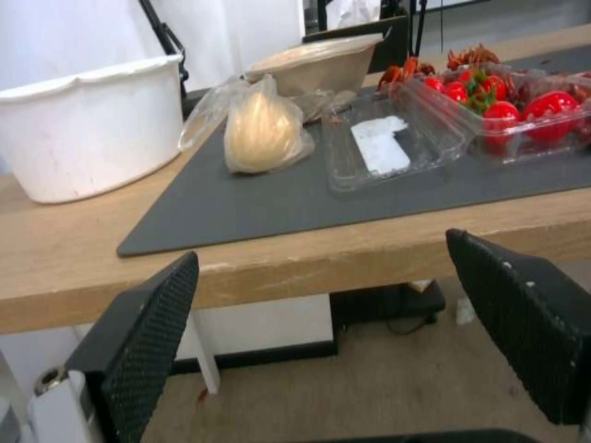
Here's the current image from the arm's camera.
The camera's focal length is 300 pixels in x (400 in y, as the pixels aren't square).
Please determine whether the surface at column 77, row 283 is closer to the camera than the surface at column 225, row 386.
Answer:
Yes.
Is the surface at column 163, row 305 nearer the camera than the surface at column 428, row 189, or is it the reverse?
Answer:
Between the surface at column 428, row 189 and the surface at column 163, row 305, the nearer to the camera turns out to be the surface at column 163, row 305.
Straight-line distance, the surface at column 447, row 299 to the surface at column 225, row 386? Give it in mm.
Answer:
A string stretched from the surface at column 447, row 299 to the surface at column 225, row 386 would measure 904 millimeters.
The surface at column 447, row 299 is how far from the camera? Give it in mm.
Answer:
The estimated depth of the surface at column 447, row 299 from the camera is 1209 millimeters.
